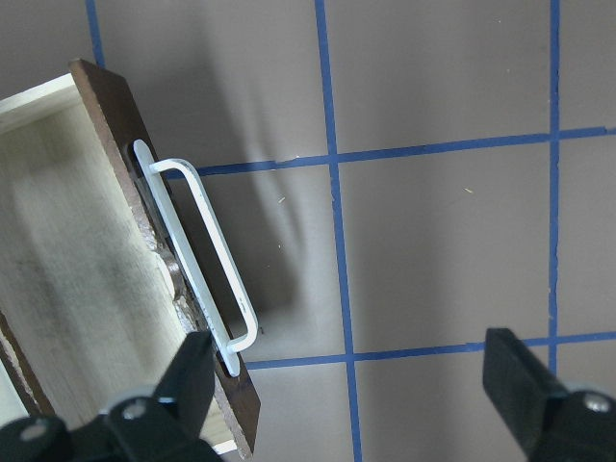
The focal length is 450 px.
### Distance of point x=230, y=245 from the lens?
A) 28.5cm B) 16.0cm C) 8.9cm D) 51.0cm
D)

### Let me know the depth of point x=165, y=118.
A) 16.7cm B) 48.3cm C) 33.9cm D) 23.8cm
B)

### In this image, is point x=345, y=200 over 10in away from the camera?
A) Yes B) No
A)

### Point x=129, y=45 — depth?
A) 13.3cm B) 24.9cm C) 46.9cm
C)

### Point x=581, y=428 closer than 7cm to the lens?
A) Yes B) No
B)

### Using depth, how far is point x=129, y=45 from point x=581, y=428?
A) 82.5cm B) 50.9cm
B)

